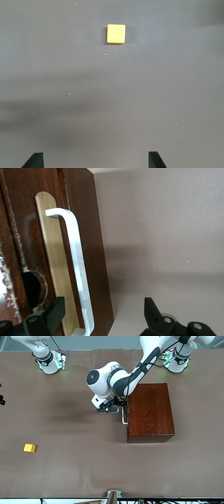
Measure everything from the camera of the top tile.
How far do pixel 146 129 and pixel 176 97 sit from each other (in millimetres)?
151

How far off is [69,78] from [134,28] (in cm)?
25.8

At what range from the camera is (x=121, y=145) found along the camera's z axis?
2.035 feet

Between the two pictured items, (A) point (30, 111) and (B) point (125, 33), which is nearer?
(B) point (125, 33)

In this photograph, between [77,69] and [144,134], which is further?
[144,134]

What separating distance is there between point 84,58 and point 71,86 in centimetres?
10.2

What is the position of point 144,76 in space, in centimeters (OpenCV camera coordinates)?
(10.3, -2.3, 57.8)

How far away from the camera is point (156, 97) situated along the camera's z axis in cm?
59.1

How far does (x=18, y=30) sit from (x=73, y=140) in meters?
0.402

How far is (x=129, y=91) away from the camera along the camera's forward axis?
0.586 m

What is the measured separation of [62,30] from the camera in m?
0.547

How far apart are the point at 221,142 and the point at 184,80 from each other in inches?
10.46

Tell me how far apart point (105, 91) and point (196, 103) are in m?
0.306

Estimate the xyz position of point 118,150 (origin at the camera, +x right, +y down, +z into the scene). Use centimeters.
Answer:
(2.2, 23.7, 62.3)

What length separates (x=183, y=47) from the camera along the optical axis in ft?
1.850

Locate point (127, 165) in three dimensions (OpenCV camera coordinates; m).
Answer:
(0.054, 0.294, 0.634)

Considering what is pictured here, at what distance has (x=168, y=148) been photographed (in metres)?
0.626

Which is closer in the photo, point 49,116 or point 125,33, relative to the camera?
point 125,33

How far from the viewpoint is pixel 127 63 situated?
0.570 metres

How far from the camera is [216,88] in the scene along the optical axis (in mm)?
589

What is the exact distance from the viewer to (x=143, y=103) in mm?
594
